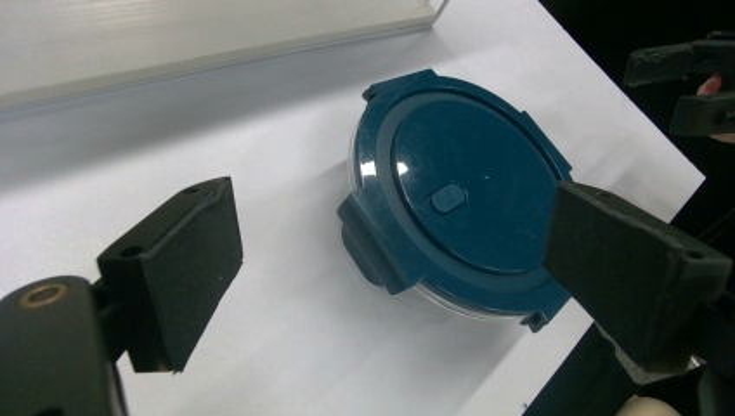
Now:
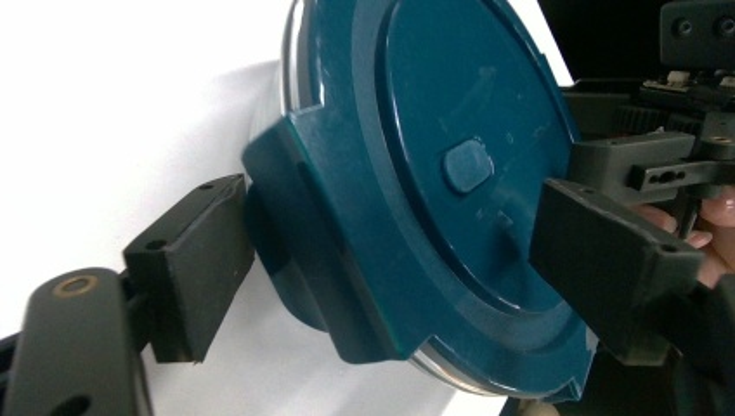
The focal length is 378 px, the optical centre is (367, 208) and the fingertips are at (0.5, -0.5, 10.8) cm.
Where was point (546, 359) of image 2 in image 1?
[518, 298]
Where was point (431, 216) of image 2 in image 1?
[429, 226]
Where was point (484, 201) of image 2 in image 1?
[459, 215]
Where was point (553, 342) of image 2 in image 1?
[526, 291]
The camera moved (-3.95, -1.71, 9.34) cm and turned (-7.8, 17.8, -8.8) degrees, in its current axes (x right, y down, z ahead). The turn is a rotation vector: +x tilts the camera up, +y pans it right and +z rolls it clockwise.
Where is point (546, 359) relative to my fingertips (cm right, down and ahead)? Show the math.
In image 1: (518, 298)
Lens distortion: small
Corrected for the turn = (518, 298) rotated by (7.8, -17.8, 8.8) degrees = (381, 252)
Shift in x = 381 - 546 = -165 px
Pixels from centre = 381 - 367 = 14 px
Depth = (focal length · move right - pixels from centre · move ahead) / shift = (378 · (-3.95) - 14 · 9.34) / (-165) = (-1493.1 - 130.76) / (-165) = -1623.86 / (-165) = 9.8 cm
Right of the camera = (x - centre x) · depth / focal length = (546 - 367) · 9.8 / 378 = 4.6 cm
Down from the camera = (y - centre y) · depth / focal length = (359 - 208) · 9.8 / 378 = 3.9 cm
Offset = (right, down, depth) - fingertips = (4.6, 3.9, 9.8) - (0.5, -0.5, 10.8) = (4.1, 4.4, -1.0) cm
Between the fingers? no
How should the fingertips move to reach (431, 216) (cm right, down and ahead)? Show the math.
In image 1: (429, 226)
Lens distortion: small
Corrected for the turn = (429, 226) rotated by (7.8, -17.8, 8.8) degrees = (311, 174)
Shift in x = 311 - 431 = -120 px
Pixels from centre = 311 - 367 = -56 px
Depth = (focal length · move right - pixels from centre · move ahead) / shift = (378 · (-3.95) - (-56) · 9.34) / (-120) = (-1493.1 - (-523.04)) / (-120) = -970.06 / (-120) = 8.1 cm
Right of the camera = (x - centre x) · depth / focal length = (431 - 367) · 8.1 / 378 = 1.4 cm
Down from the camera = (y - centre y) · depth / focal length = (216 - 208) · 8.1 / 378 = 0.2 cm
Offset = (right, down, depth) - fingertips = (1.4, 0.2, 8.1) - (0.5, -0.5, 10.8) = (0.9, 0.7, -2.7) cm
Between the fingers? maybe
